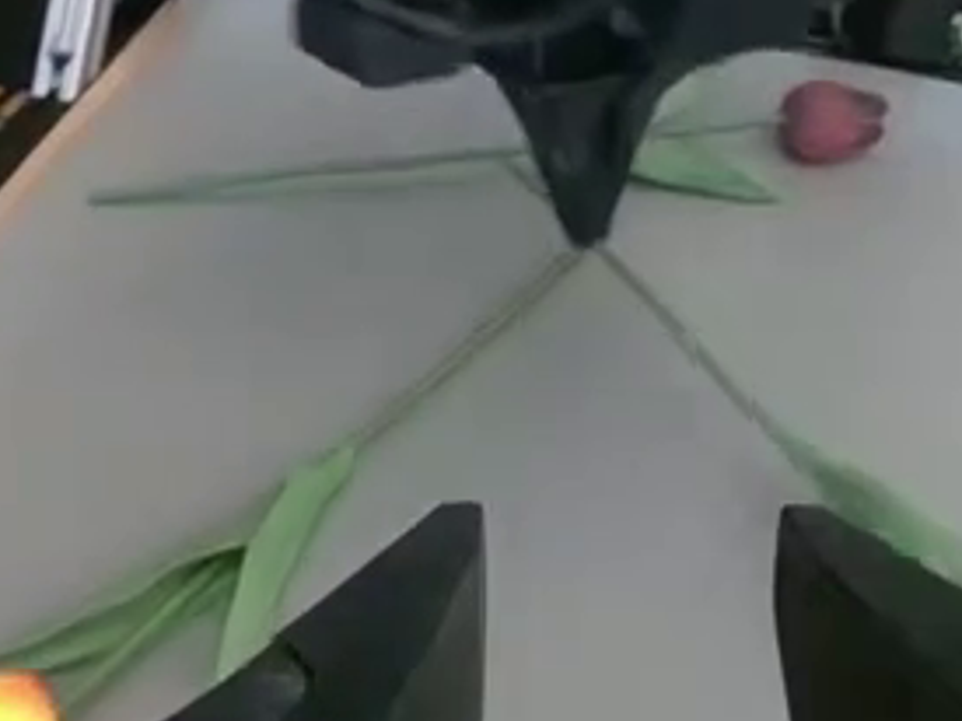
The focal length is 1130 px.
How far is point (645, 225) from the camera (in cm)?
44.7
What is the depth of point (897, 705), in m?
0.078
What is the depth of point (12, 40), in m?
2.028
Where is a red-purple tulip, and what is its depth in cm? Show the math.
Pixel: (827, 124)
Opposite edges: (778, 124), (883, 124)
Size in pixels = 883 - 778 = 105 px
True size ~ 4.5 cm
Depth = focal length * true size / size in pixels = 1130 * 4.5 / 105 = 48.4 cm
